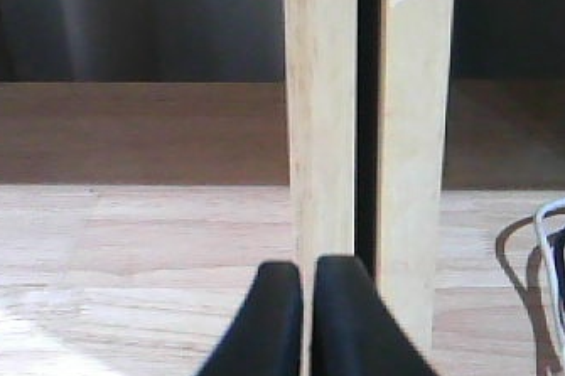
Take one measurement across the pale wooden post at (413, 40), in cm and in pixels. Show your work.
Physical span ≈ 1.7 cm
Endpoints: (383, 39), (449, 43)
Span in the image = sqrt((449 - 383)^2 + (43 - 39)^2) = 66 px
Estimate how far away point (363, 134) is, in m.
0.23
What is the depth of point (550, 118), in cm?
49.7
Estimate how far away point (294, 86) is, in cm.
21.5
